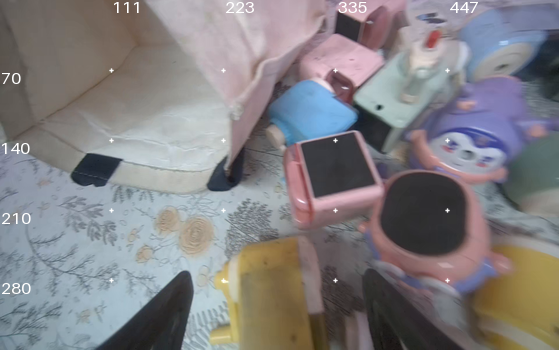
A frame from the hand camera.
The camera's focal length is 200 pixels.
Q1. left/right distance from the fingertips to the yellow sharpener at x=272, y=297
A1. Left 0.4 cm.

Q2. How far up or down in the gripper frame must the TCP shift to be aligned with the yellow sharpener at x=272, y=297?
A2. Down 4.7 cm.

